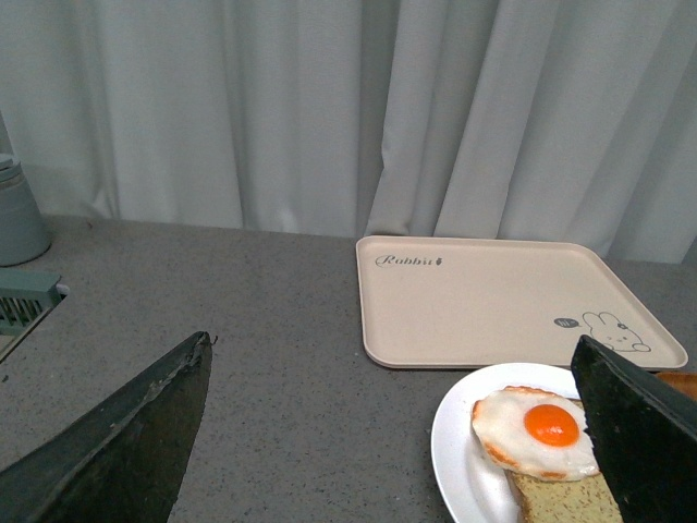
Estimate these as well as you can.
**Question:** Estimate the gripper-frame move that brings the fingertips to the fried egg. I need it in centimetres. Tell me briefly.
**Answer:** About 14.3 centimeters right, 23.6 centimeters down and 17.0 centimeters forward.

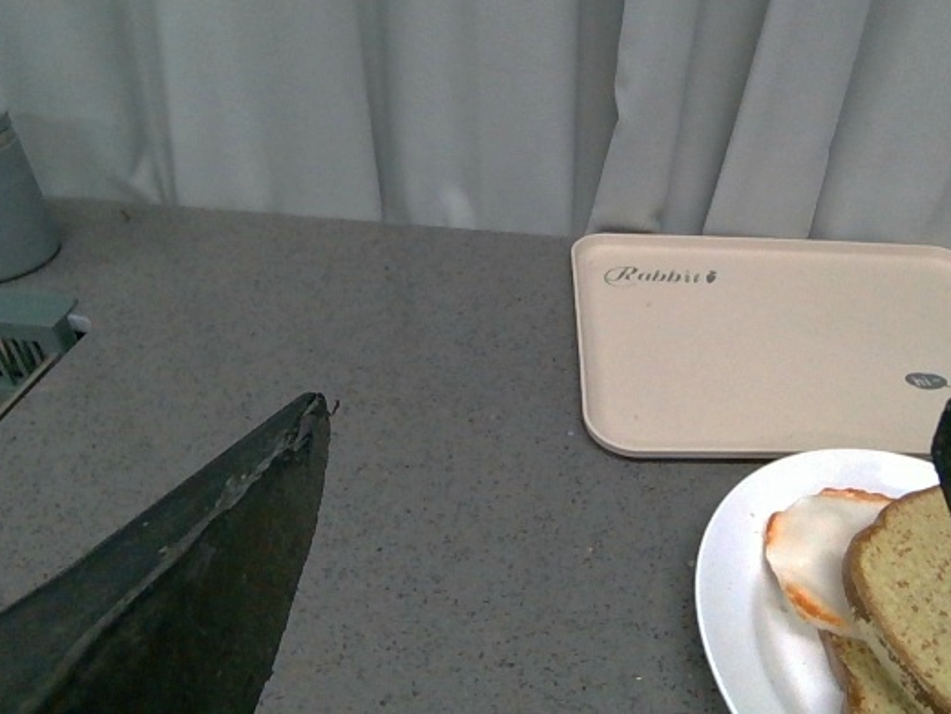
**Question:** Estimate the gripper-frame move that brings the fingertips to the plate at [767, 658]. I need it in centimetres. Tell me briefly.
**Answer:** About 8.9 centimeters right, 25.8 centimeters down and 13.0 centimeters forward.

